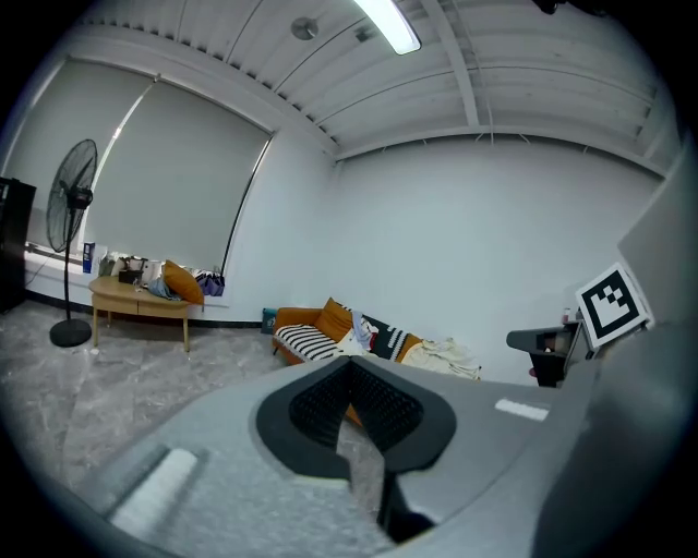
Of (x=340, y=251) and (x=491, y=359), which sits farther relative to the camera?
(x=340, y=251)

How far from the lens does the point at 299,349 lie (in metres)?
1.19

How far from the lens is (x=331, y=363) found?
9.6cm

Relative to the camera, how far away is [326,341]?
4.588ft

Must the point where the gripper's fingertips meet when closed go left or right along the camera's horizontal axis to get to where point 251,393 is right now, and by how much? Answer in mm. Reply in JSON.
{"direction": "left", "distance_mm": 51}

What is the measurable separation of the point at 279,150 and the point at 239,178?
0.61 meters

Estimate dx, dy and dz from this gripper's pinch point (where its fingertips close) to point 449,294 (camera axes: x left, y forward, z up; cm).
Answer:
(-81.8, 109.5, -10.2)

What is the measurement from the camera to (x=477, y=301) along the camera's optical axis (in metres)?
1.06

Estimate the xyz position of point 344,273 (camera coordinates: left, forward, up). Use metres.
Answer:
(0.043, 1.928, 0.031)

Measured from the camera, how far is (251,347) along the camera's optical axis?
4.951 feet

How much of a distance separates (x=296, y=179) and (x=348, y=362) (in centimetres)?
239.8

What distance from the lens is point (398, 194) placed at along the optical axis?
164.1 cm

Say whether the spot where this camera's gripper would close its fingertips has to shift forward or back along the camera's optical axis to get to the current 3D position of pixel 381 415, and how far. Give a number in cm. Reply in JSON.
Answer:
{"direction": "back", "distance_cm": 3.7}

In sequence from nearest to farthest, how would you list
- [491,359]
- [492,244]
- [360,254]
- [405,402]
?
[405,402] < [491,359] < [492,244] < [360,254]

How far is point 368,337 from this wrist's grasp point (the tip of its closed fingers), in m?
1.40

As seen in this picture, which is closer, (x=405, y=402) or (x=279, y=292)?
(x=405, y=402)

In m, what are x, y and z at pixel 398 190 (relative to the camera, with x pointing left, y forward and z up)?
(-0.560, 1.652, 0.943)

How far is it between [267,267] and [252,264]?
19.9cm

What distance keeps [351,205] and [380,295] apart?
1.23m

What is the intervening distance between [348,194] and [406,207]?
90.5 cm

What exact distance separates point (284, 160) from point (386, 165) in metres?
1.30

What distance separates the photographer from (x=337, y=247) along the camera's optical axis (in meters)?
2.06

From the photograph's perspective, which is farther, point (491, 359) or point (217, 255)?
point (217, 255)

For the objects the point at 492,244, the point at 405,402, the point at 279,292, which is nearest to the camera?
the point at 405,402

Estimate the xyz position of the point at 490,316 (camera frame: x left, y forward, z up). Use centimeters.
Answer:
(-106.1, 98.3, -30.6)

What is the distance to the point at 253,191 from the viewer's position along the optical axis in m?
1.62

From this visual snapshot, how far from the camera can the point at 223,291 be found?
157.7cm
